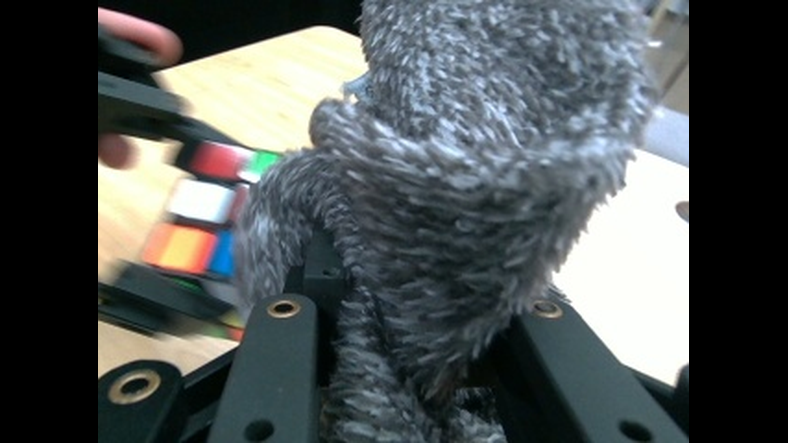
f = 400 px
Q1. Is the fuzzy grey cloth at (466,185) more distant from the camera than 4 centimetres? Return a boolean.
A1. true

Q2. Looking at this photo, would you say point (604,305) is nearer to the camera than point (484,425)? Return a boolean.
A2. false

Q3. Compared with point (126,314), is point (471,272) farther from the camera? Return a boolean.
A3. false

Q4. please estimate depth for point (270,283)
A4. 9.1 centimetres

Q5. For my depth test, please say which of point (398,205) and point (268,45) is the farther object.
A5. point (268,45)

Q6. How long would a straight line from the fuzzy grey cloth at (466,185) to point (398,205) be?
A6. 1.2 centimetres

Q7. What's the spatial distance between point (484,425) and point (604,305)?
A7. 25.6 centimetres

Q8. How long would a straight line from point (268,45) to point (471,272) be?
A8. 56.5 centimetres

